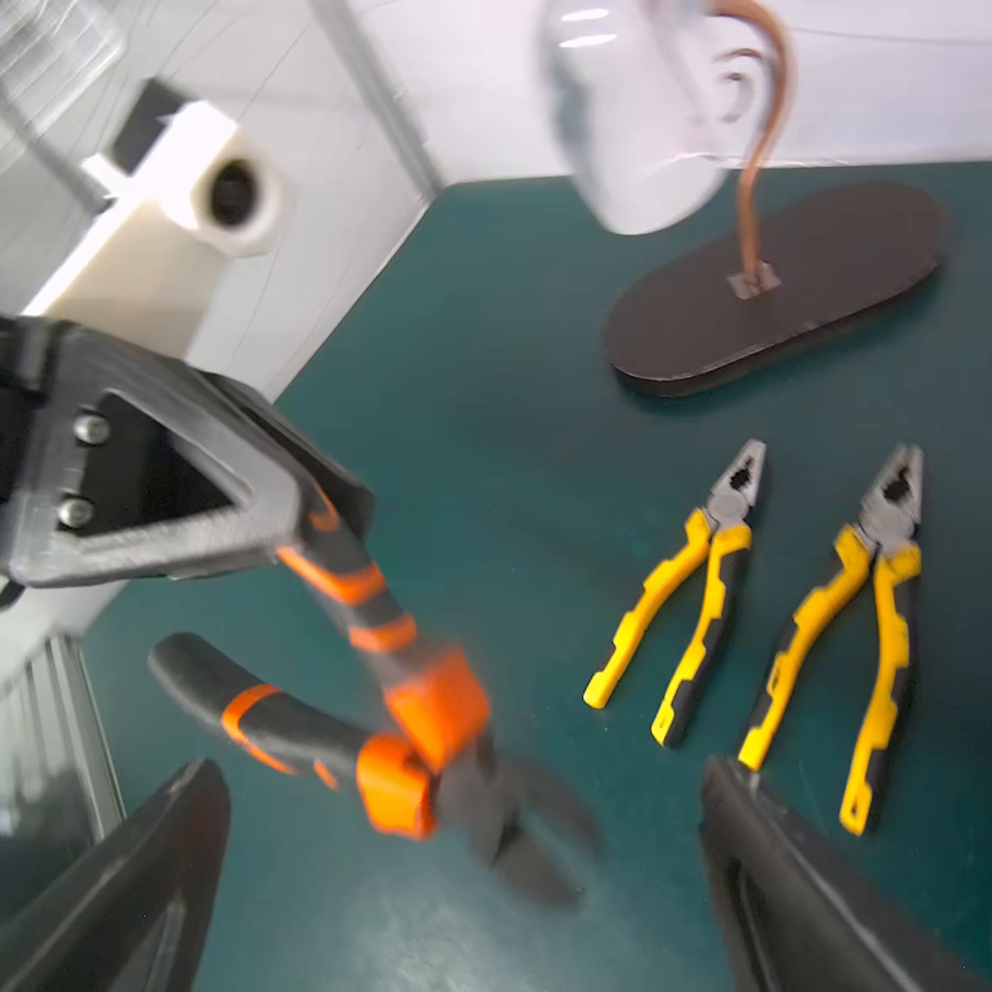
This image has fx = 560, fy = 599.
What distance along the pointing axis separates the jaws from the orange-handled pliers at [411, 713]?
0.026 meters

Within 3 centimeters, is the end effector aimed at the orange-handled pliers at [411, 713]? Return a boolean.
True

